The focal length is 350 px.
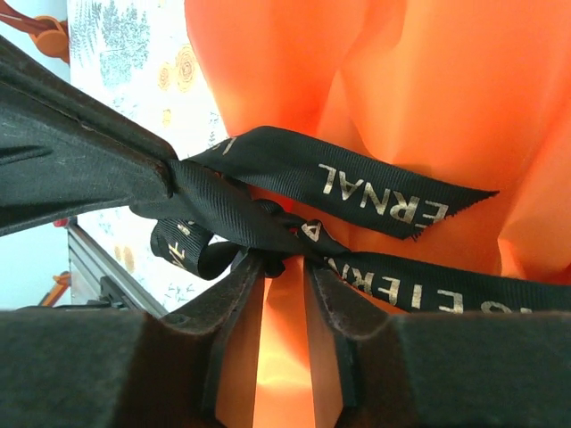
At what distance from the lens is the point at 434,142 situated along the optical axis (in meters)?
0.104

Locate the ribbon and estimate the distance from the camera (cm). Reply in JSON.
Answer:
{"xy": [384, 192], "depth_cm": 11.6}

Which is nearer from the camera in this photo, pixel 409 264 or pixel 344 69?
pixel 409 264

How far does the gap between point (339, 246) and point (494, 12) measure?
82 mm

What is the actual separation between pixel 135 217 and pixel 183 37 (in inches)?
8.76

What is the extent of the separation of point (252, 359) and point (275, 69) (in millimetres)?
116

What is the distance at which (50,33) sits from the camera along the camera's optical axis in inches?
22.79

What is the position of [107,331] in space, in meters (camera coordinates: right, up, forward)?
(-0.017, -0.011, 0.034)

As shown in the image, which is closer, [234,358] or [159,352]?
[159,352]

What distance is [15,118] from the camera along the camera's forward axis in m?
0.094

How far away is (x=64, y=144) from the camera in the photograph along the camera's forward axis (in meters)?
0.100

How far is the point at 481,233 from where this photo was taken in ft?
0.335

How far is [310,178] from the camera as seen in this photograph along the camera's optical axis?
13.0 cm

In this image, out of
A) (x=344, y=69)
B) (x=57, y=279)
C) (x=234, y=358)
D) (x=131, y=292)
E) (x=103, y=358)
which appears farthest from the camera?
(x=57, y=279)

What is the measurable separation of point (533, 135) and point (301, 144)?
73mm

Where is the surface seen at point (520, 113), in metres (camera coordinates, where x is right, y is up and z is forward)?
(0.061, 0.026, 0.091)

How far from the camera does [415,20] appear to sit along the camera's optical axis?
0.099 m

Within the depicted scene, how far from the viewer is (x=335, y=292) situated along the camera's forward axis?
0.318ft
